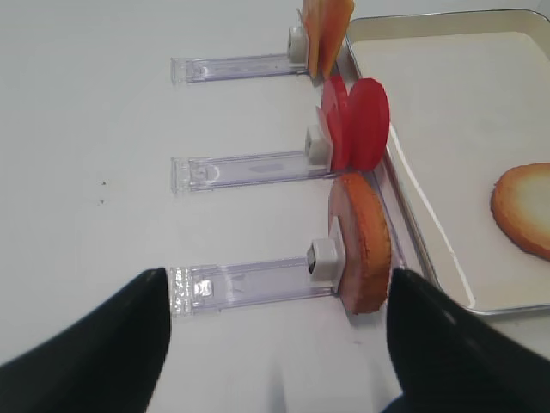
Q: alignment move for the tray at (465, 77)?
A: 21.5 centimetres to the right, 1.2 centimetres up
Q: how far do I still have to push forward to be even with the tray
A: 38.4 centimetres
